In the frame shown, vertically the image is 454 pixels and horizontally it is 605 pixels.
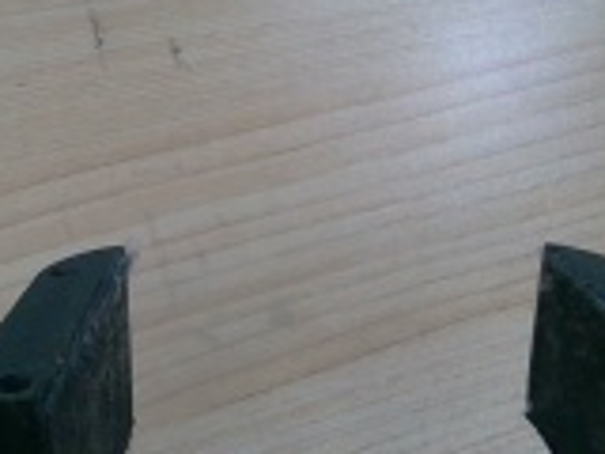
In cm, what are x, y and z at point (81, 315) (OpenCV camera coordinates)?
(-2.3, 0.9, 8.4)

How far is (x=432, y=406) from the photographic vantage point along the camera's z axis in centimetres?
16.1

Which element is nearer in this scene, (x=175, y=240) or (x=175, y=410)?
(x=175, y=410)

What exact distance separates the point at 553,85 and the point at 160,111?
0.108 meters

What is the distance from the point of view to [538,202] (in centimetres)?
20.0

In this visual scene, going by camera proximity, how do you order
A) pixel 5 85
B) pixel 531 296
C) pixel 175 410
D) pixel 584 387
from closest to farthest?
pixel 584 387 → pixel 175 410 → pixel 531 296 → pixel 5 85

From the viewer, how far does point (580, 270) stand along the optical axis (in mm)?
97

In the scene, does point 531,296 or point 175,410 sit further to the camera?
point 531,296

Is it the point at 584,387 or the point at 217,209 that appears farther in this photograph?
the point at 217,209

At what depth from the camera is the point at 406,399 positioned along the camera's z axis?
162 mm

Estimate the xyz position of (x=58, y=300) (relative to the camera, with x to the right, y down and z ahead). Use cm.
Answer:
(-2.6, 0.8, 8.7)

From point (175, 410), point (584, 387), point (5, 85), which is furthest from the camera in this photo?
point (5, 85)

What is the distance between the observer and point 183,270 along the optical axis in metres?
0.183

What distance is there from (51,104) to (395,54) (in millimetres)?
98

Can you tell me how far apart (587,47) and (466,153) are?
6.2 cm

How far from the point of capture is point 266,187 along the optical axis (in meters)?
0.202

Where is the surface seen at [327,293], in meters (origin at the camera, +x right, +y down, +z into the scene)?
(0.005, 0.015, 0.180)

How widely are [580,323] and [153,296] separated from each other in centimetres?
10.6

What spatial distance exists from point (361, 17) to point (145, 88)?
71mm

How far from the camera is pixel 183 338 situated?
0.170 meters

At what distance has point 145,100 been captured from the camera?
0.225m

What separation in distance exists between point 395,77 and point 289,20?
4.1 cm

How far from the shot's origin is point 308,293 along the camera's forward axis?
18.0cm
